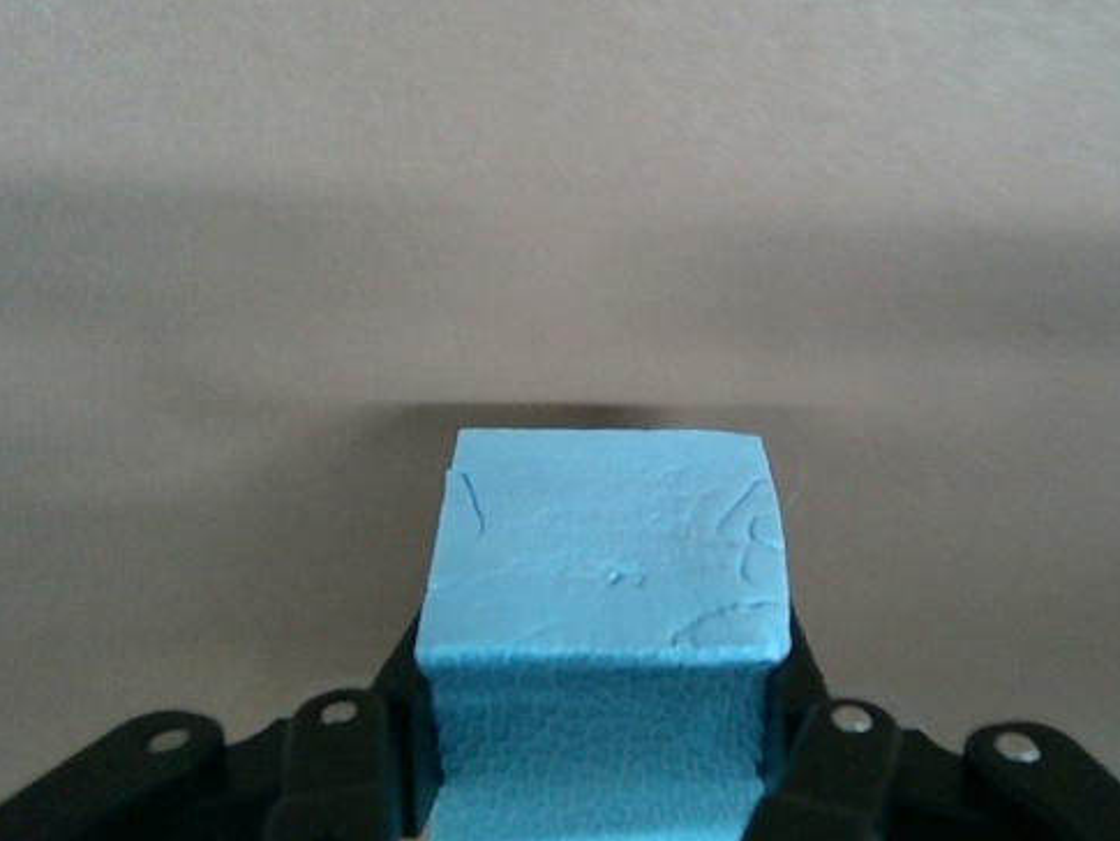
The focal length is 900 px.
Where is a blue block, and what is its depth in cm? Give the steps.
Pixel: (606, 615)
Edges: (416, 655), (784, 655)
Apparent size = 784 - 416 = 368 px
True size ~ 5.2 cm
Distance from the camera = focal length * true size / apparent size = 900 * 5.2 / 368 = 12.7 cm
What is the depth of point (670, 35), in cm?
19.3
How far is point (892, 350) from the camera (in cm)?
21.7
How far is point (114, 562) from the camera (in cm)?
19.8
